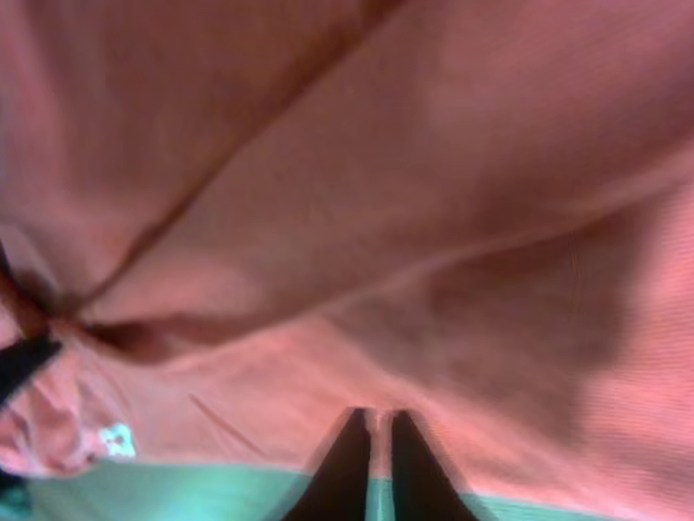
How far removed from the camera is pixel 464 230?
0.087 metres

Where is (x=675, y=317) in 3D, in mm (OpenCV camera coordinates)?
(55, 10, 74)

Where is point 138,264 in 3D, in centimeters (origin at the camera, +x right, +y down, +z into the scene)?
(-7.0, 0.1, 16.4)

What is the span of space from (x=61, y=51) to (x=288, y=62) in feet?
0.242

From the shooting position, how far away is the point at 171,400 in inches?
8.49

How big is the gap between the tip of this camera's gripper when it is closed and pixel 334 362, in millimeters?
40

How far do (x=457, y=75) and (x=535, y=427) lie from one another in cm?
7.9

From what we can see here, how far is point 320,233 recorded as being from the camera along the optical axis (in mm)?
109

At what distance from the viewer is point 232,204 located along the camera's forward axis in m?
0.120

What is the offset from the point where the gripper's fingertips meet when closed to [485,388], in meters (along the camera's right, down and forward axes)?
(0.026, -0.005, 0.012)

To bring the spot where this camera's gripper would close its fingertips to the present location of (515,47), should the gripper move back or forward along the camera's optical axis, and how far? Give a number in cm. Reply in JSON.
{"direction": "back", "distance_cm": 2.8}

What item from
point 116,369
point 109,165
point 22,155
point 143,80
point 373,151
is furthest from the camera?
point 116,369

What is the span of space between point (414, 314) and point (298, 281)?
0.107 ft

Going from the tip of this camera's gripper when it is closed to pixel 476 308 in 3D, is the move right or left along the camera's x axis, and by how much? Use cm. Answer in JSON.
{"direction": "right", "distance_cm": 2.0}

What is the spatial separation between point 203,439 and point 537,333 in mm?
181

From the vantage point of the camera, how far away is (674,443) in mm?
86

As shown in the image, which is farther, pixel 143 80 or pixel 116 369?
pixel 116 369

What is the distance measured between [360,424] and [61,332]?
0.665ft

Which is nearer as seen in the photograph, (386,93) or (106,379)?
(386,93)

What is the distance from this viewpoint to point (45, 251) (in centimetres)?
19.9

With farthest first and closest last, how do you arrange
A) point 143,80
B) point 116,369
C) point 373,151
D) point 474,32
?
point 116,369 > point 143,80 > point 373,151 > point 474,32

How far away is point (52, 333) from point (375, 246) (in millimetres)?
207

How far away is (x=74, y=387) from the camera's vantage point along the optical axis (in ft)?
0.933

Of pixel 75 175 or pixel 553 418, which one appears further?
pixel 75 175

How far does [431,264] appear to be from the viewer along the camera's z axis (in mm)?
96

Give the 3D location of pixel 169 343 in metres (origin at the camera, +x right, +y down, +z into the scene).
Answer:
(-0.066, 0.031, 0.182)

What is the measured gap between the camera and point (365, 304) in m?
0.113
